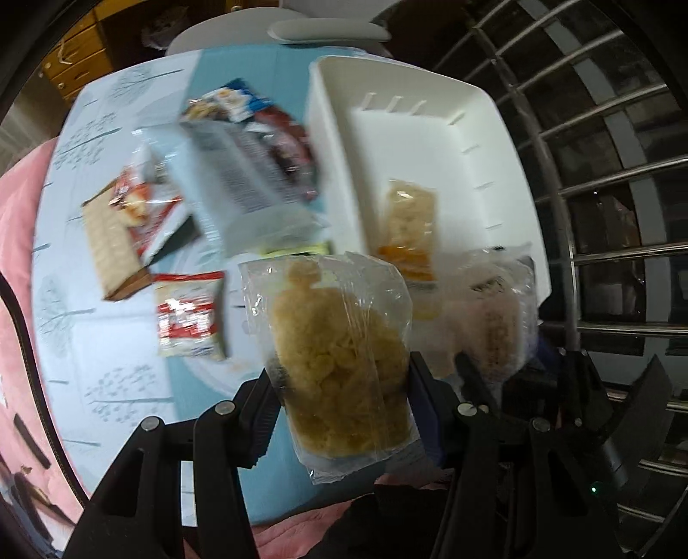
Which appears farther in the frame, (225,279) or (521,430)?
(225,279)

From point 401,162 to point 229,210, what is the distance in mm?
237

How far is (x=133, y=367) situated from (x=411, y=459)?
364 mm

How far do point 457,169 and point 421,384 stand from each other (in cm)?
35.5

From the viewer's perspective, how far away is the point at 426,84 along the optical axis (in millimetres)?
249

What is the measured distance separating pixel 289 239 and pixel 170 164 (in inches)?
5.24

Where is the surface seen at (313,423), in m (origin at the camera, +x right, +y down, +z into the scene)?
(-0.012, 0.054, 0.098)

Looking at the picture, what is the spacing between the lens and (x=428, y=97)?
0.905 ft

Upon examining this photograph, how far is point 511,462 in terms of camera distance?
0.207ft

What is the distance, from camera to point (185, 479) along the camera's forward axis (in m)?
0.217

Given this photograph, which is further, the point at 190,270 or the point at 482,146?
the point at 482,146

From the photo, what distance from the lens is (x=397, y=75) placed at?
230 millimetres

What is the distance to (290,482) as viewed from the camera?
0.839 feet

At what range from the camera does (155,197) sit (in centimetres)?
16.8

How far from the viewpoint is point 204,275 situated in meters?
0.240

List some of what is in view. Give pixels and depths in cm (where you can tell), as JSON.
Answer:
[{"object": "bin", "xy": [486, 128], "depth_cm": 28.4}, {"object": "brown wafer pack", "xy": [110, 241]}, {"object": "red-white cookie packet", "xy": [189, 317], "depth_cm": 22.6}]

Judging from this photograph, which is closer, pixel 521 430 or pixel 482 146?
pixel 521 430

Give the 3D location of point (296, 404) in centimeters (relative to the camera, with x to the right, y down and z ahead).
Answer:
(-1.9, 4.5, 9.7)
